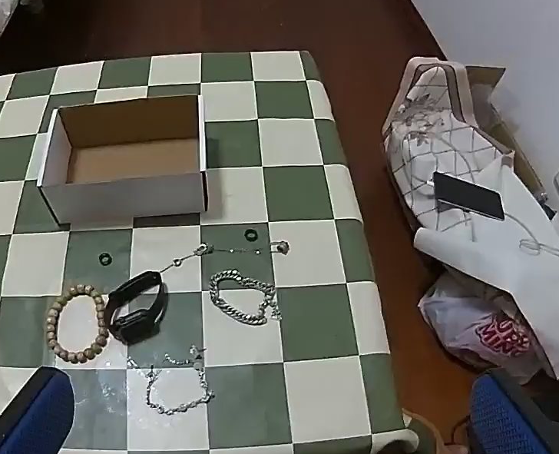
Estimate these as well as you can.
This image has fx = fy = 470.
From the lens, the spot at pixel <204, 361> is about 434 millimeters away.
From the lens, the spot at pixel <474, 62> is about 1166 millimeters away.
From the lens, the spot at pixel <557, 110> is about 851 millimeters away.
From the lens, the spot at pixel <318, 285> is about 487 millimeters away.
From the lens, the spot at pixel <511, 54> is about 985 millimeters away.
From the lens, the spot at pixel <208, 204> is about 530 millimeters away.
